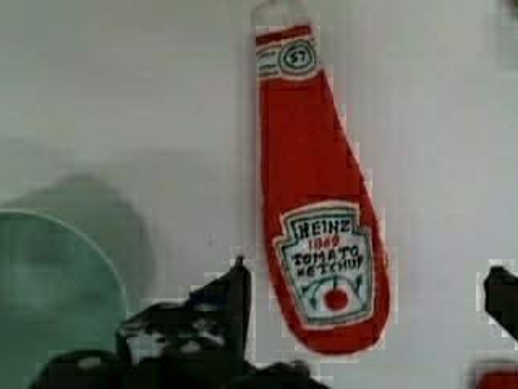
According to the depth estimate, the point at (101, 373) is 4 inches from the camera.
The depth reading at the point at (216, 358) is 4 inches.
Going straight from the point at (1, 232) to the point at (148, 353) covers 9 inches.
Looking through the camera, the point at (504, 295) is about 6 inches away.
